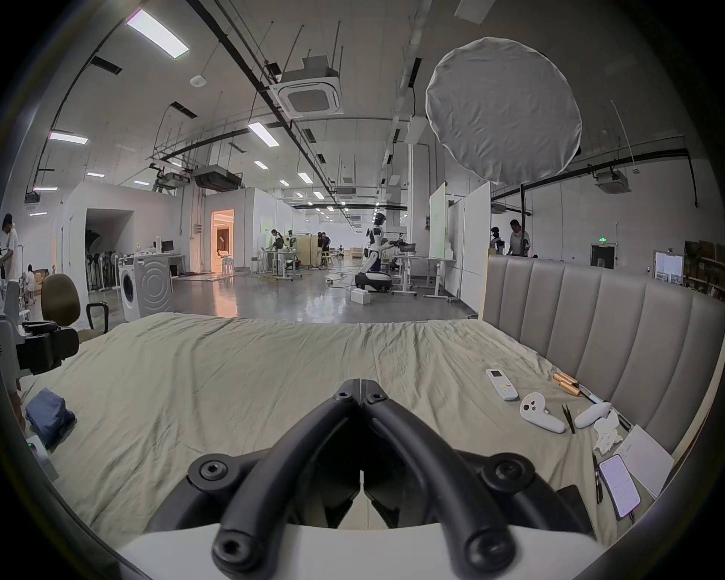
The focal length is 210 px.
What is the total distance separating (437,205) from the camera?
3987mm

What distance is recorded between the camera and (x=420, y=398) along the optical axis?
469 mm

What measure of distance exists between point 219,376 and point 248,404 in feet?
0.54

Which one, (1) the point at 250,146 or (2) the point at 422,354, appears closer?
(2) the point at 422,354

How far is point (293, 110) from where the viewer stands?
103.60 inches

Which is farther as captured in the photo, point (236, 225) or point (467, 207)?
point (236, 225)

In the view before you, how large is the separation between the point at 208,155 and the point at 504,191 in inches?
447.14

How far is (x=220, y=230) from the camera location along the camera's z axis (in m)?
6.52

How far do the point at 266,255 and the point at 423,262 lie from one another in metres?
4.85

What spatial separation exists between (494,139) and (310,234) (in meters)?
6.66

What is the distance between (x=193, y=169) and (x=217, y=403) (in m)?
8.25

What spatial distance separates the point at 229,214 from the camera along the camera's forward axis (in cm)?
639.3

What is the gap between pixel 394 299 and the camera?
3624 millimetres

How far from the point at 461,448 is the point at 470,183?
7.68 metres

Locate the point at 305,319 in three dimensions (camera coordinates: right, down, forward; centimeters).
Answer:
(-70.2, 36.1, 256.0)

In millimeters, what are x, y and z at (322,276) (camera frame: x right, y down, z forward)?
(-1138, -399, 6002)

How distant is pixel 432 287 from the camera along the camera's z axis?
4667 mm

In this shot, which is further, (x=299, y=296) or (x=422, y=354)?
(x=299, y=296)

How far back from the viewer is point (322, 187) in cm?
716.7

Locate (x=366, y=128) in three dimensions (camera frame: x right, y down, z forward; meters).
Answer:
(0.105, -5.091, 5.513)

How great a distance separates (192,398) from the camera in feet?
1.23

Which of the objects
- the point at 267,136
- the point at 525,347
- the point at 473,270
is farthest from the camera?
the point at 267,136

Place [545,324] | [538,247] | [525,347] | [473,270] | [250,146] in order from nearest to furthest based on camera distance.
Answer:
[545,324] → [525,347] → [473,270] → [250,146] → [538,247]
